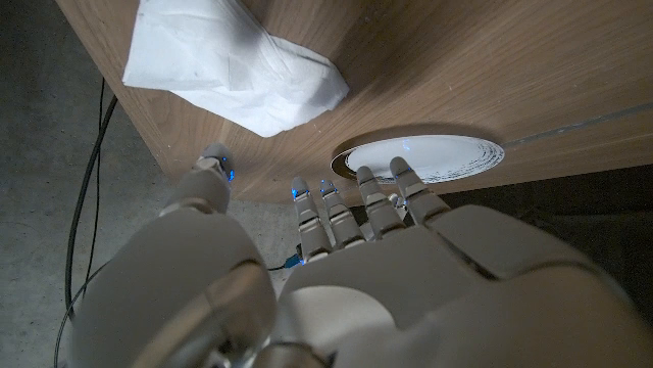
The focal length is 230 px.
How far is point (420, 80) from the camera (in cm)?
20.2
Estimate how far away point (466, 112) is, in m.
0.25
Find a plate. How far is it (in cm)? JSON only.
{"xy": [423, 158], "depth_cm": 39.5}
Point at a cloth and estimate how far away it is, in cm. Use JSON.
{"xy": [230, 62], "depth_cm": 18.0}
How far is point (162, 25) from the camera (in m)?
0.16
